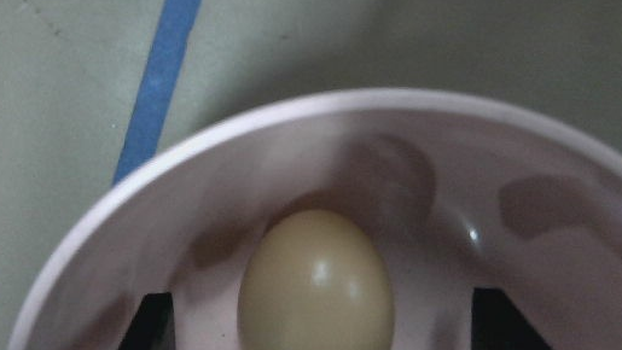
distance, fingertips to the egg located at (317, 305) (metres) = 0.02
